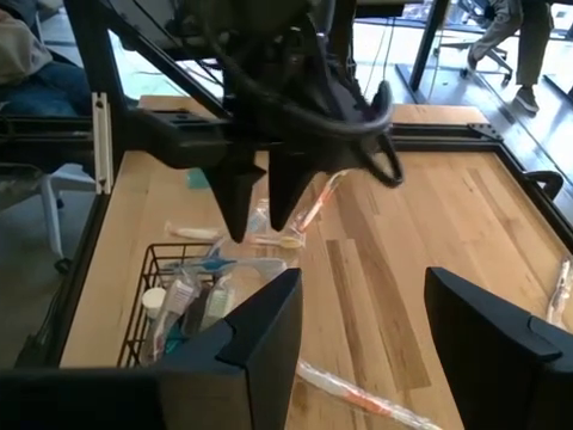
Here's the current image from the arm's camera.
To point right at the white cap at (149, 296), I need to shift 7.4 inches to the left and 5.8 inches down.
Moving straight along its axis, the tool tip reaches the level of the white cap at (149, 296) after 8.7 inches.
